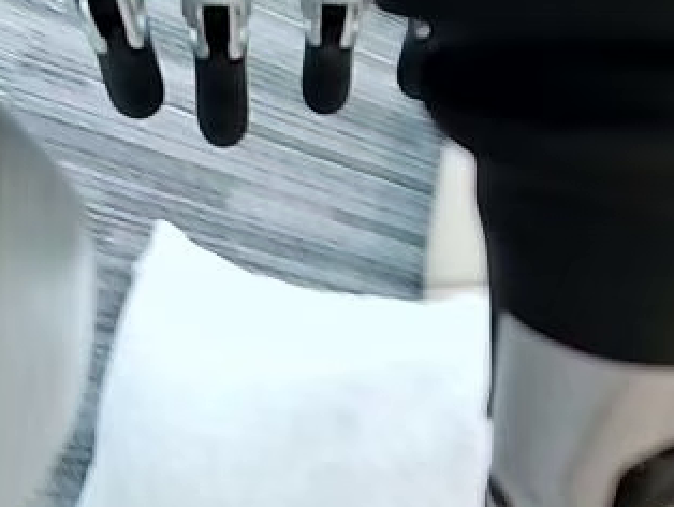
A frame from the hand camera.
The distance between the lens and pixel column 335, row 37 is 16.3 cm.
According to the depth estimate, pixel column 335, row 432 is 32.7 cm from the camera.
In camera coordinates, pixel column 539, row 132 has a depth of 5.9 cm.
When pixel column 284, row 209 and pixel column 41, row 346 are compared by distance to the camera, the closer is pixel column 41, row 346.
